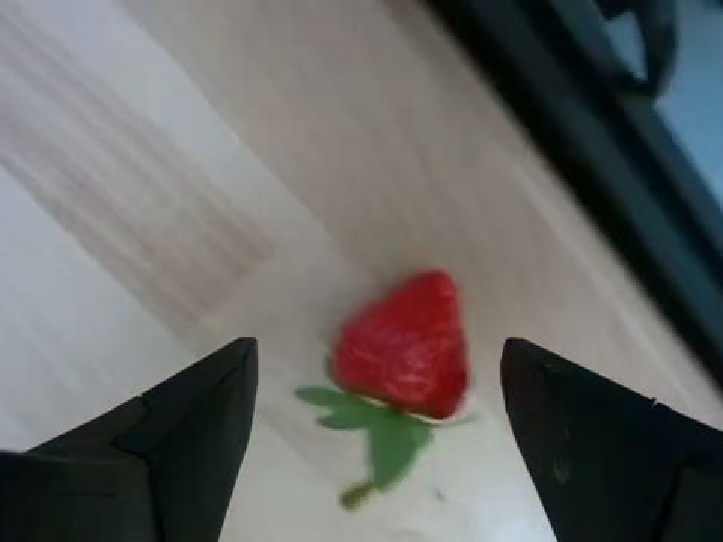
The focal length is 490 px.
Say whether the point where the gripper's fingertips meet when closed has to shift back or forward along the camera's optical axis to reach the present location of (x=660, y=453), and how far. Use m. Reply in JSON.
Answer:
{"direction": "back", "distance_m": 0.049}

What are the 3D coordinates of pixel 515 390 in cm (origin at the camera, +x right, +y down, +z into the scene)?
(3.1, 2.4, 9.8)

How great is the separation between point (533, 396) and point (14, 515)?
0.080 metres

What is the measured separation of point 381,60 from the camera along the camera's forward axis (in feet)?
0.359

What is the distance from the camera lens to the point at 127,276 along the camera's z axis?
11.6 centimetres

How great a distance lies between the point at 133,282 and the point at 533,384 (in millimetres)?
93

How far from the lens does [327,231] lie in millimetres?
117

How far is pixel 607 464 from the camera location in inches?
2.78

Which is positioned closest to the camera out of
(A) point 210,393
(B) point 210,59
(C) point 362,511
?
(A) point 210,393

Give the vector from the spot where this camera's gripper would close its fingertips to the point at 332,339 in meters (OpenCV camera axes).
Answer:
(-0.012, -0.003, 0.012)

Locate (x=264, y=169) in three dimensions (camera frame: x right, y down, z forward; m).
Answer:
(-0.023, -0.024, 0.113)

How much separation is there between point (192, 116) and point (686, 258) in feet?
0.387

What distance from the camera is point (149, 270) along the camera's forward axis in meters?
0.116

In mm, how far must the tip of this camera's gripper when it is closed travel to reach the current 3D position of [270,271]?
35

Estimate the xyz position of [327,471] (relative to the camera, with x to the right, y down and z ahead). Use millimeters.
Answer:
(-9, 54, 129)

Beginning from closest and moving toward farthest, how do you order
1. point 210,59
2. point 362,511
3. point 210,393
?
1. point 210,393
2. point 210,59
3. point 362,511

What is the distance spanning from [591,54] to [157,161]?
9.7cm

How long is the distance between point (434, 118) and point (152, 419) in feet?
0.282

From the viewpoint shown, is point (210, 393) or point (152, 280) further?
point (152, 280)

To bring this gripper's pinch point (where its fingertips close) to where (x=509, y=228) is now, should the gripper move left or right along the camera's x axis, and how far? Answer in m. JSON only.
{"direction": "right", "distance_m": 0.031}

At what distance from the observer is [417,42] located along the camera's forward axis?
0.109 metres

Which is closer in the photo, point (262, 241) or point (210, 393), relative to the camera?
point (210, 393)

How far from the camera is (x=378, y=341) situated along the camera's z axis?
0.356 feet

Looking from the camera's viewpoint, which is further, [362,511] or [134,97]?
[362,511]

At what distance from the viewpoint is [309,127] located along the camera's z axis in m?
0.112

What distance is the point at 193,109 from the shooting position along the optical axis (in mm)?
109

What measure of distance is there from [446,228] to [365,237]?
2.0 centimetres
